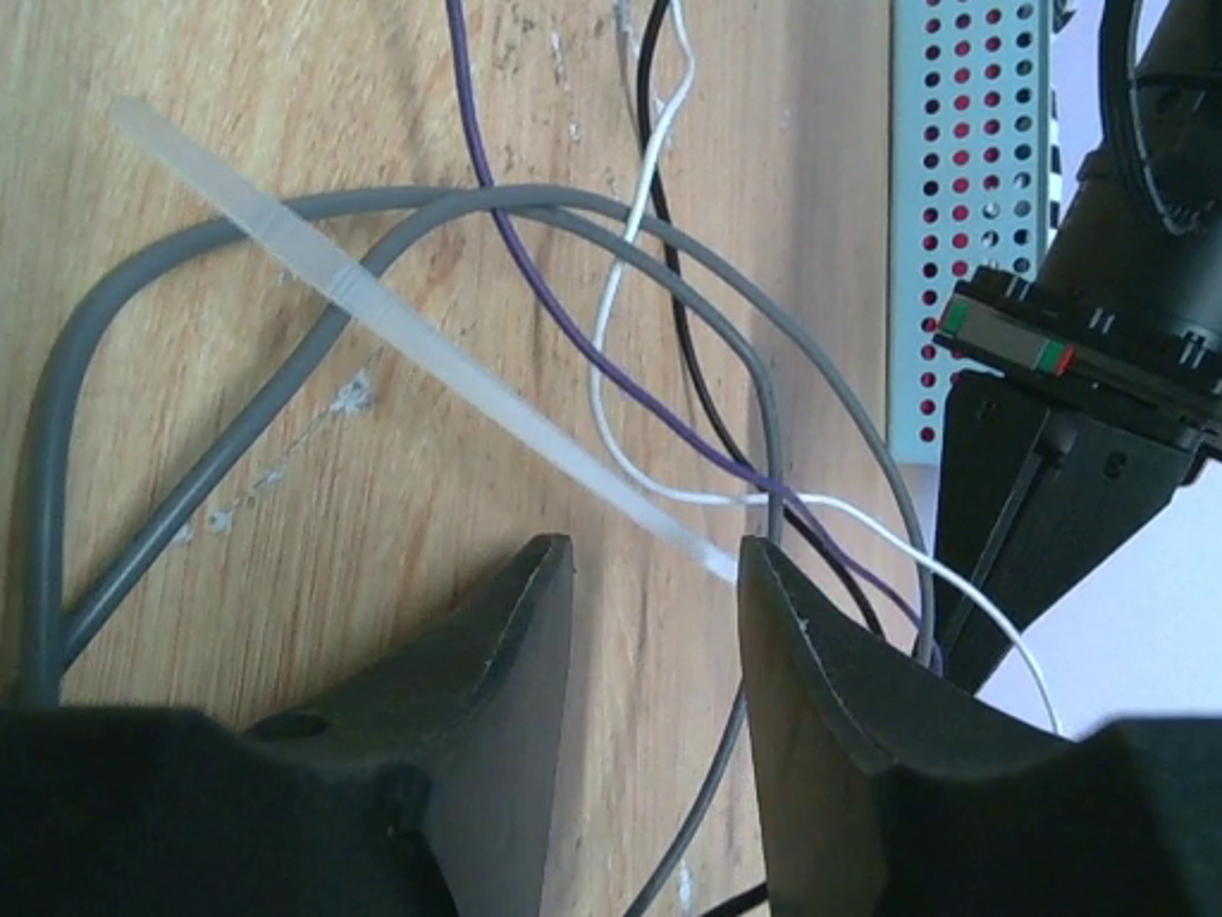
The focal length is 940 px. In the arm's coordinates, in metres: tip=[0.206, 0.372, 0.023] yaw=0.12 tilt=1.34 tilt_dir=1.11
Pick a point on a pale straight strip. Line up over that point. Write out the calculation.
Pale straight strip: at (270, 223)
Where the gripper would land: (530, 556)
Offset right in the picture: about -0.063 m
Offset up in the picture: about 0.039 m
Picture right, in the arm's axes = (cos(yaw), sin(yaw)) = (cos(0.12), sin(0.12)) = (0.993, 0.120)
Picture up, in the arm's axes = (-sin(yaw), cos(yaw)) = (-0.120, 0.993)
Move = offset right * picture right + offset up * picture up = -0.063 * (0.993, 0.120) + 0.039 * (-0.120, 0.993) = (-0.067, 0.031) m
Goal = tip + move = (0.206, 0.372) + (-0.067, 0.031) = (0.139, 0.403) m
Length of the move = sqrt((-0.067)^2 + 0.031^2) = 0.074 m
Already lined up (within 0.02 m)? 0.074 >= 0.02, so no
